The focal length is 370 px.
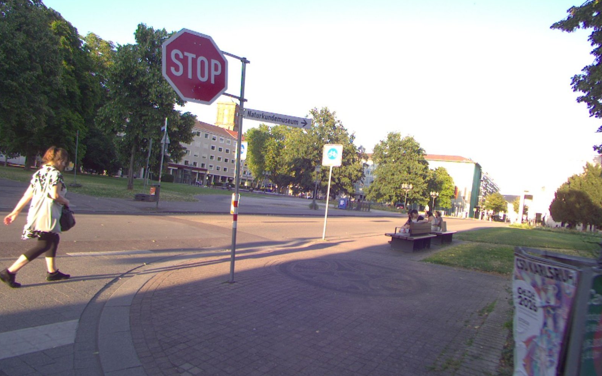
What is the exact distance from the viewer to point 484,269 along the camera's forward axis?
27.7 feet

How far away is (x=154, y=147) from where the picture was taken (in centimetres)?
2124

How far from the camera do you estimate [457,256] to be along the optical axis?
10.1 m

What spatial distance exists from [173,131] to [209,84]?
1906 cm

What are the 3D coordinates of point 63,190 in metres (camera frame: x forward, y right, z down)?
(4.78, -2.92, 0.03)

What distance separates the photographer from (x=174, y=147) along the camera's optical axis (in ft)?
73.4

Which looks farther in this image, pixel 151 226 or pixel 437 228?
pixel 437 228

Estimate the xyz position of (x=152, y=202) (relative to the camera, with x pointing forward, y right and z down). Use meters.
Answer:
(18.46, -7.12, 0.68)

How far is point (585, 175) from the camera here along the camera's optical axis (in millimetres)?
73006

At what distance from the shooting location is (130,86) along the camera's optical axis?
21.9m

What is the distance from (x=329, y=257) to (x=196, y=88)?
16.5ft

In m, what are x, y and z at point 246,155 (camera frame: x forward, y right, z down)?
(14.13, -2.03, -1.17)

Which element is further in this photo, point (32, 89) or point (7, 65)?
point (32, 89)

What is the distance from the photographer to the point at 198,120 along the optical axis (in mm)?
22471

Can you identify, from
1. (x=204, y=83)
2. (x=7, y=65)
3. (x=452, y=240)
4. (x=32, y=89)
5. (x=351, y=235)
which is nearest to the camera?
(x=204, y=83)

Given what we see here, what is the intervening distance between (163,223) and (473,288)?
881 centimetres

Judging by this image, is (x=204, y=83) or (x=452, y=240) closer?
(x=204, y=83)

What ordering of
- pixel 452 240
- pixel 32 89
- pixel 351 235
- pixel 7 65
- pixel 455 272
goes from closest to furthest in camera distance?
pixel 455 272 → pixel 351 235 → pixel 452 240 → pixel 7 65 → pixel 32 89

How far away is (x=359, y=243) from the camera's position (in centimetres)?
1178

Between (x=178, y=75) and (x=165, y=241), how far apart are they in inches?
199

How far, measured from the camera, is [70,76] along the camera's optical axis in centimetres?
3464

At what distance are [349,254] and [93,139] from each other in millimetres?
47293

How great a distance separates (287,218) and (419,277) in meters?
12.5
